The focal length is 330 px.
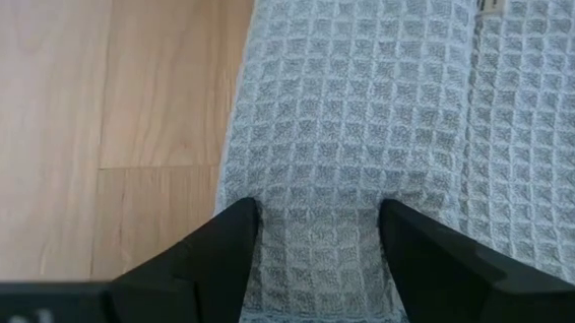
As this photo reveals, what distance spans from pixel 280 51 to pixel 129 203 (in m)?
0.076

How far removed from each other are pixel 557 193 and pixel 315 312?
10.0 cm

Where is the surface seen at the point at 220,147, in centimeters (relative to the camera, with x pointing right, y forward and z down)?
(-2.4, 12.0, -0.5)

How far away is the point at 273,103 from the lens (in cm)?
11.7

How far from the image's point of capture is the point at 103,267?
0.110 metres

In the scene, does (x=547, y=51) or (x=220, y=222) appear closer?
(x=220, y=222)

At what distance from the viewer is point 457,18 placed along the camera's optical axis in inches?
4.80

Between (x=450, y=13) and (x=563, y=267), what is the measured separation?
3.93 inches

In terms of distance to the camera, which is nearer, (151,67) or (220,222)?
(220,222)

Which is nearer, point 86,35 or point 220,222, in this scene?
point 220,222

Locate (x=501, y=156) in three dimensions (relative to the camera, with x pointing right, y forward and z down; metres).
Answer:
(0.082, 0.125, -0.002)

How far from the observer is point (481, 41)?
132 millimetres

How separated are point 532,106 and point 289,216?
0.105 m

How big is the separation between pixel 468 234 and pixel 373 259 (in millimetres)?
38

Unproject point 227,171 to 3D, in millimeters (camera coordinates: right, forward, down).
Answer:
(-21, 116, 3)

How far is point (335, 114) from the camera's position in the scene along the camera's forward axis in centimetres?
11.5

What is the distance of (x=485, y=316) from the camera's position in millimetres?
62

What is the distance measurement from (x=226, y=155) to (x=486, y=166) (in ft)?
0.320

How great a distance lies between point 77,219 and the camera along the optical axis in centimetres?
11.1

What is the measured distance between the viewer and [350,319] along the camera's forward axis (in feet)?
0.358

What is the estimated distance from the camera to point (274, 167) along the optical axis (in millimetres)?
113
